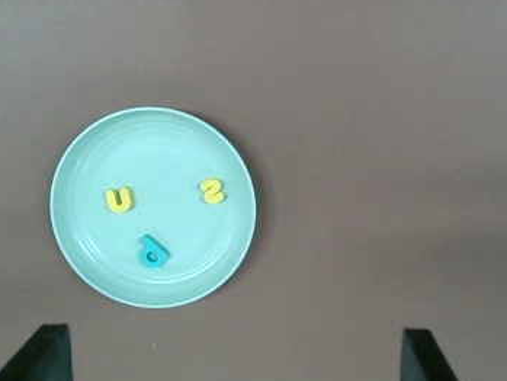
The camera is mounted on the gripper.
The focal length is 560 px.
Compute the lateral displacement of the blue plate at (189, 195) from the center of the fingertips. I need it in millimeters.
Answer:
73 mm left
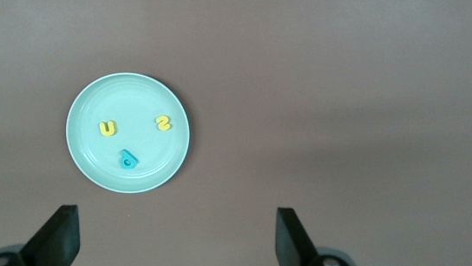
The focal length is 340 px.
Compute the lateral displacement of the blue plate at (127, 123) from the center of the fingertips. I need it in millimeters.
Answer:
109 mm left
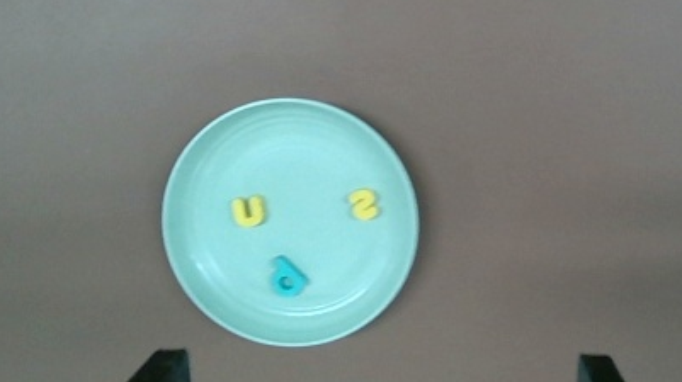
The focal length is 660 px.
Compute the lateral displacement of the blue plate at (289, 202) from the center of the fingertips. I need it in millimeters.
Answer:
101 mm left
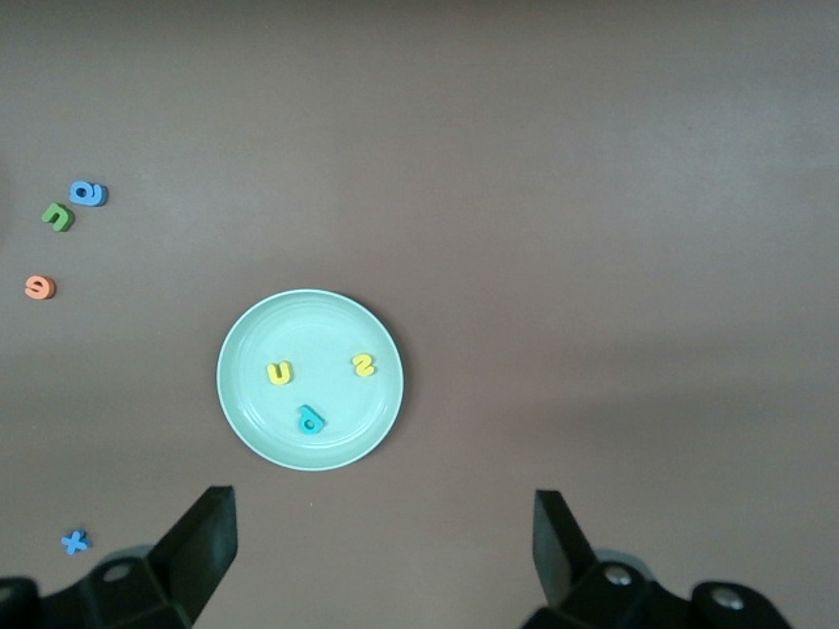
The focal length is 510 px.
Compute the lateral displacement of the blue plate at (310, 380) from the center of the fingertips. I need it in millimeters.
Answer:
110 mm left
